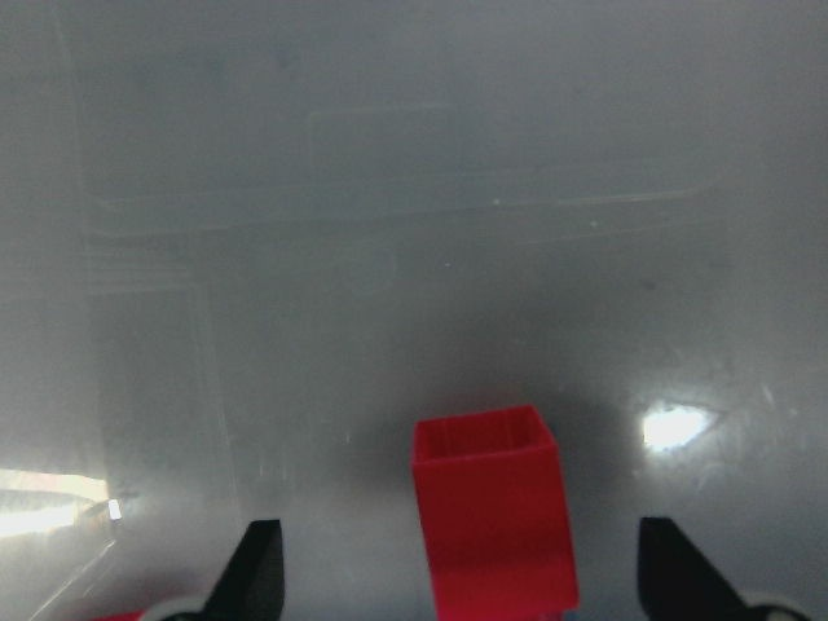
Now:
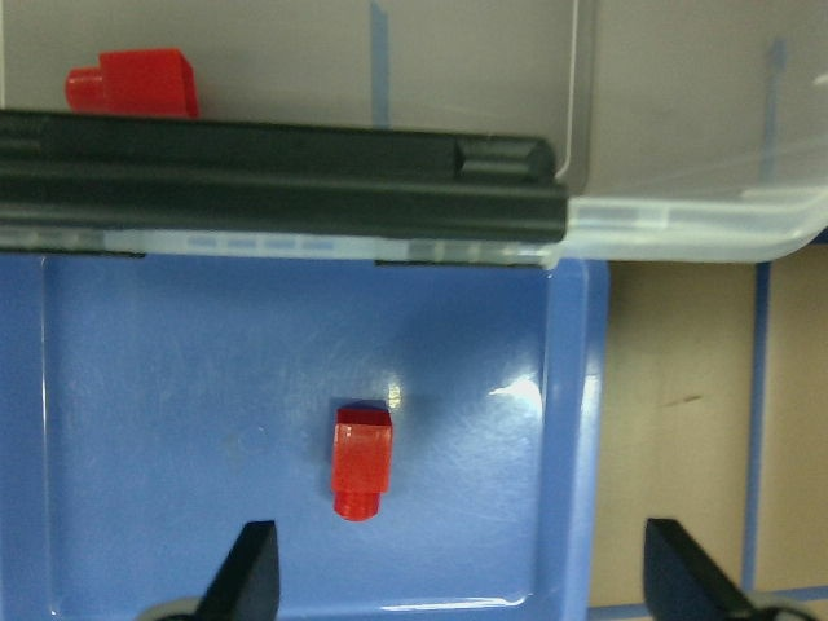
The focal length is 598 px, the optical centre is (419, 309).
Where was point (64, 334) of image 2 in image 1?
out of view
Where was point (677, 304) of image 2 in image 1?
out of view
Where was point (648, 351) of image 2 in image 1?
out of view
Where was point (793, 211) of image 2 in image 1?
out of view
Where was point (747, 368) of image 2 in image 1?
out of view
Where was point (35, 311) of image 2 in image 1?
out of view
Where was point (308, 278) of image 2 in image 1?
out of view
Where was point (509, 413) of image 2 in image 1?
out of view
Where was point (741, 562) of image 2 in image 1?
out of view
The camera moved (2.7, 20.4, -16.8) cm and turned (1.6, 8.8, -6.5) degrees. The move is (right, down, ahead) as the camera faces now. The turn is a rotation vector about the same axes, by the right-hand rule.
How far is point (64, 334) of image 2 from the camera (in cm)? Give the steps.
Match in image 1: out of view, so can't triangulate
Estimated depth ≈ 32.4 cm
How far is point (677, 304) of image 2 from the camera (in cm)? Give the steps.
Match in image 1: out of view, so can't triangulate
Estimated depth ≈ 37.0 cm
